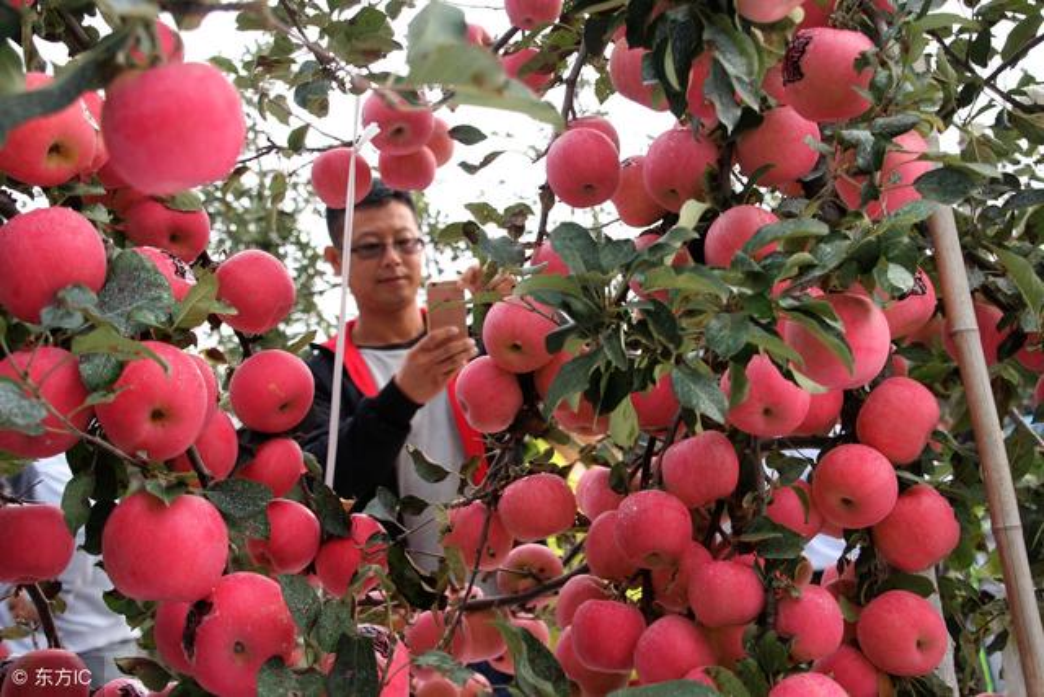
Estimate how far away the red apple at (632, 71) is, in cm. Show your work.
Edges: (622, 38), (653, 110)
Actual span ≈ 7.1 cm
Span in pixels = sqrt((653 - 622)^2 + (110 - 38)^2) = 78 px
Focal length ≈ 1140 px
Depth = focal length * actual span / span in pixels = 1140 * 7.1 / 78 = 103.8 cm
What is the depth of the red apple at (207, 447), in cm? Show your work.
Edges: (226, 412), (177, 471)
Actual span ≈ 6.3 cm
Span in pixels = sqrt((226 - 177)^2 + (471 - 412)^2) = 77 px
Depth = focal length * actual span / span in pixels = 1140 * 6.3 / 77 = 93.3 cm
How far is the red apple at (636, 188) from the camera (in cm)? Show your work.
Edges: (622, 161), (651, 225)
Actual span ≈ 6.8 cm
Span in pixels = sqrt((651 - 622)^2 + (225 - 161)^2) = 70 px
Depth = focal length * actual span / span in pixels = 1140 * 6.8 / 70 = 110.7 cm
